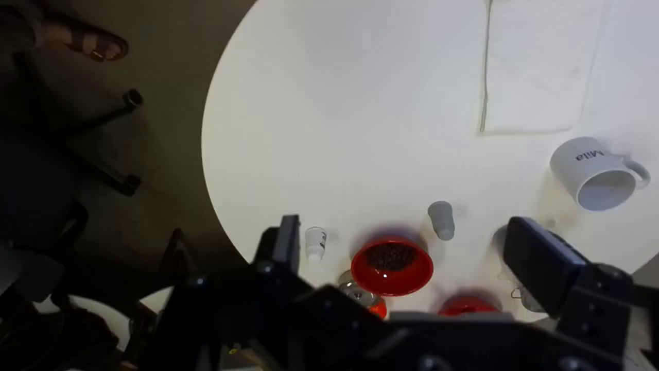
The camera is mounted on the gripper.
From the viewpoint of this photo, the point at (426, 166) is 0.68 m away.
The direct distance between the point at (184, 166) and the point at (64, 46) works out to 0.64 m.
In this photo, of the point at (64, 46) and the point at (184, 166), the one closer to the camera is the point at (64, 46).
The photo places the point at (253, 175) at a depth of 0.74 m.
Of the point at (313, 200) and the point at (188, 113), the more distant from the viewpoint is the point at (188, 113).
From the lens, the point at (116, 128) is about 1.65 m away.
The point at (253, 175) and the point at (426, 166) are 0.33 m apart.
